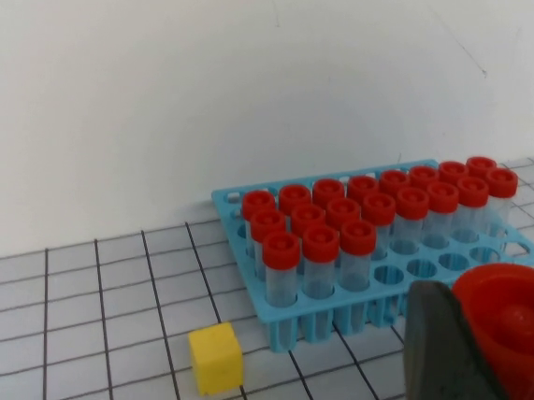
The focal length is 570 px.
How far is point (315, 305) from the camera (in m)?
0.483
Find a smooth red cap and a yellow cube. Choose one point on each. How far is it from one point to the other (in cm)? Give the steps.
Smooth red cap: at (281, 254), depth ~ 42.0 cm
Yellow cube: at (217, 355), depth ~ 45.2 cm
Offset across the image ~ 9.9 cm
Depth offset = 45.2 - 42.0 = 3.2 cm
Straight-line distance = sqrt(offset across the image**2 + depth offset**2) = sqrt(9.9**2 + 3.2**2) = 10.4 cm
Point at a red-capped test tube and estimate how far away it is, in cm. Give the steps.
Location: (377, 207)
Edges: (378, 193), (378, 259)
Apparent size = 259 - 193 = 66 px
Physical size ~ 6.0 cm
Distance = focal length * physical size / apparent size = 570 * 6.0 / 66 = 51.8 cm
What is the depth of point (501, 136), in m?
0.766
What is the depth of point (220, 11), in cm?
55.5
